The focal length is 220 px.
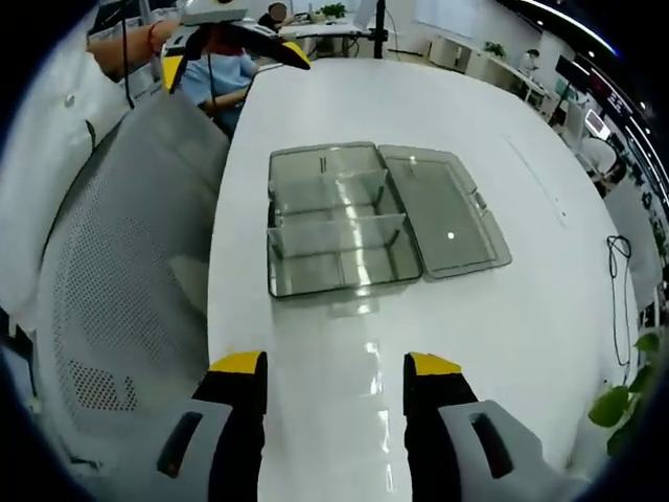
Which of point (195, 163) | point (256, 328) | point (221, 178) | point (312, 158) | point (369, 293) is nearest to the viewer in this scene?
point (369, 293)

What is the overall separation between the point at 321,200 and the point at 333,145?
0.205 ft

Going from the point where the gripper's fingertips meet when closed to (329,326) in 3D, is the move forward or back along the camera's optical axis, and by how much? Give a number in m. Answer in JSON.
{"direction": "forward", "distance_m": 0.058}

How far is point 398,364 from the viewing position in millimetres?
168

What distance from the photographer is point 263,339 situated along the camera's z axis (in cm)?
17.7

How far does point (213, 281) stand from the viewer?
19.9 cm

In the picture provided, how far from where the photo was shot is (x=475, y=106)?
1.319ft

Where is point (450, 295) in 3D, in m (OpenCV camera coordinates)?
(0.113, 0.039, 0.194)

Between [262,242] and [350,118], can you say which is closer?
[262,242]

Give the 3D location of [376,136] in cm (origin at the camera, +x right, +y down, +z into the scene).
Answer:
(6.4, -18.2, 29.8)

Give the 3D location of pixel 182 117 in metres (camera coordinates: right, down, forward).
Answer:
(-0.220, -0.199, 0.215)

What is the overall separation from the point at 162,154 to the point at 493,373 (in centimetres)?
45.7

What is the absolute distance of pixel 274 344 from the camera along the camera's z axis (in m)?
0.176

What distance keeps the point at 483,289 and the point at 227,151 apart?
412mm

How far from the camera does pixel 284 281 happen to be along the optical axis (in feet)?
0.651

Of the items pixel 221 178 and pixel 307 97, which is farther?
pixel 307 97

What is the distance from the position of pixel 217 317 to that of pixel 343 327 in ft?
0.389

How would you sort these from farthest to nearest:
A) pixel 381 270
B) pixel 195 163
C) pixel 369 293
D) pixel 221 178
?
pixel 221 178 → pixel 195 163 → pixel 381 270 → pixel 369 293

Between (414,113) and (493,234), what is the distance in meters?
0.292

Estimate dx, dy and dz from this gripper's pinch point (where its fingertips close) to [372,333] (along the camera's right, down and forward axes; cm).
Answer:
(2.8, 0.5, 5.5)

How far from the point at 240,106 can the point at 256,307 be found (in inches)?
38.57

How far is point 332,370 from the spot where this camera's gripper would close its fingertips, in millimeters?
54

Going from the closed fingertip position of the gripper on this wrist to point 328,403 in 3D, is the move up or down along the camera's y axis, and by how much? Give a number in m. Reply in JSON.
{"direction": "down", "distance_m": 0.061}

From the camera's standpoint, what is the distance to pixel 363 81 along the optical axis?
414 mm

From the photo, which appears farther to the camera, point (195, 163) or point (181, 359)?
point (195, 163)

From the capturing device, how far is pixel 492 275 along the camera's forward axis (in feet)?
0.663

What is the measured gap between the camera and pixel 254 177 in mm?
260
